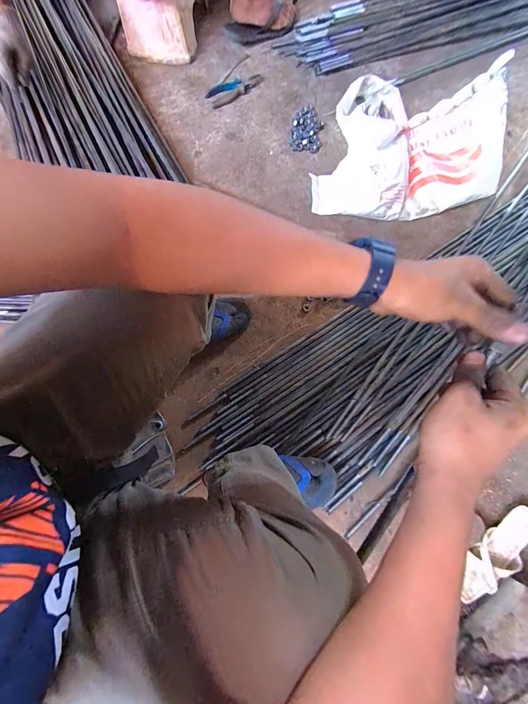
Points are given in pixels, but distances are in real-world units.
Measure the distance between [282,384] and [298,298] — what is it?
8.78 inches

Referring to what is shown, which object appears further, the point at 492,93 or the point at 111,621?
the point at 492,93

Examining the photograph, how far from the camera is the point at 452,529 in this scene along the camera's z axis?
0.669ft

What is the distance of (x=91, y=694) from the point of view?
241 mm

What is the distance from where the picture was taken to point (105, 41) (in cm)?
87.4

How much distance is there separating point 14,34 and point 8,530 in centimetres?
101.8

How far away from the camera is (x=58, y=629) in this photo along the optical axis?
23.2 centimetres

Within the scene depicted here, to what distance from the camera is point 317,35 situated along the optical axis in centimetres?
90.5

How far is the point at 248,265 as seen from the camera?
245 mm

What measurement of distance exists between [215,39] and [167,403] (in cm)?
111.1

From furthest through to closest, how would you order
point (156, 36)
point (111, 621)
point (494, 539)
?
point (156, 36) → point (494, 539) → point (111, 621)

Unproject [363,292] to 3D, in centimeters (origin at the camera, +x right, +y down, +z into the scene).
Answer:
(8.5, -5.0, 25.7)

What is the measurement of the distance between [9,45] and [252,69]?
60.8cm

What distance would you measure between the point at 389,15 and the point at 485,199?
661 millimetres

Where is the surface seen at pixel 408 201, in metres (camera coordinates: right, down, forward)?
(0.377, -0.390, 0.787)

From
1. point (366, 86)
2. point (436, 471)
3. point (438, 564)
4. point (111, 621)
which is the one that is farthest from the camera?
point (366, 86)

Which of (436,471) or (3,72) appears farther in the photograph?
(3,72)

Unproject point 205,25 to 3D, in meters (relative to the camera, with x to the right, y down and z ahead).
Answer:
(-0.188, -1.047, 0.963)

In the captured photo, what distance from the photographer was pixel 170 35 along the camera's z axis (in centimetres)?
85.0

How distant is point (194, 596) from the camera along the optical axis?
232 mm

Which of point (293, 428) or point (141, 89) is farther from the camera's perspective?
point (141, 89)

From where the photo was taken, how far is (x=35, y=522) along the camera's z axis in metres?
0.232

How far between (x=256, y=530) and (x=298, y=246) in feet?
0.762
